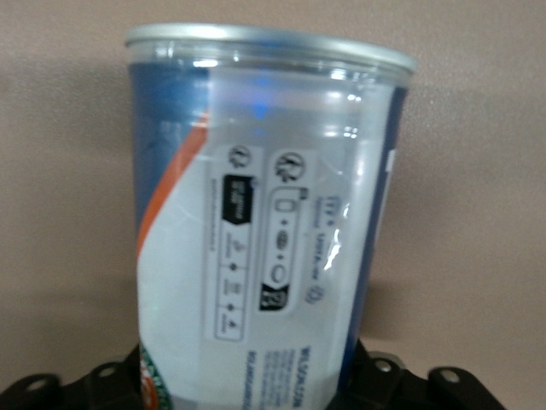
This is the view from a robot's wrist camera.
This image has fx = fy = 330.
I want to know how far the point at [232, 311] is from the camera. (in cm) around 8.9 cm
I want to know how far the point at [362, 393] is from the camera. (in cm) around 9.0 cm
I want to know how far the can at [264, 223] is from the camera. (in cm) around 8.3 cm
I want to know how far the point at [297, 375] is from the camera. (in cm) around 9.7 cm
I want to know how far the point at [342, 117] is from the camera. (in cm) around 8.4 cm
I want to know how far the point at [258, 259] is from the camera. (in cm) around 8.5 cm
